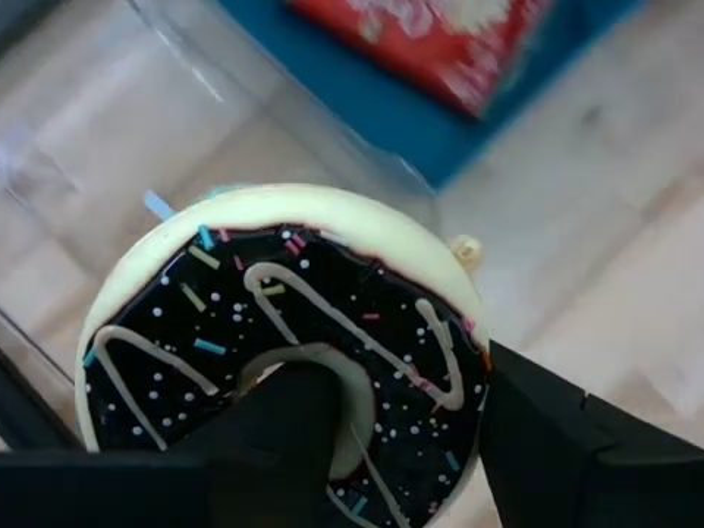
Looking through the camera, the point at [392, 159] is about 29.0 centimeters away.
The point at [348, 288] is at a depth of 7.7 centimeters.
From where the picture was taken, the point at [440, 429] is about 8.4 centimeters away.
